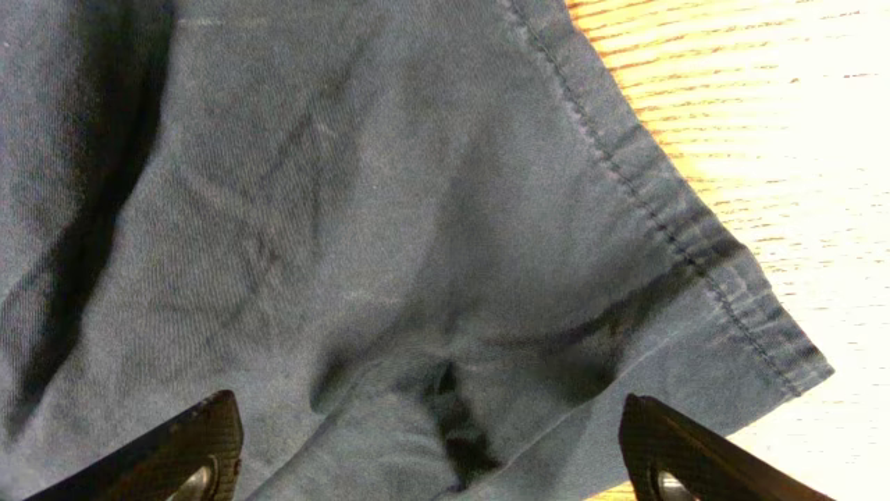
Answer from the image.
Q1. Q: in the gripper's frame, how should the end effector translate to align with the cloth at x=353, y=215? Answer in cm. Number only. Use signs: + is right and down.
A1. -2.1, -3.4

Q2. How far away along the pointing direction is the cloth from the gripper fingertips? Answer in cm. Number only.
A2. 2.9

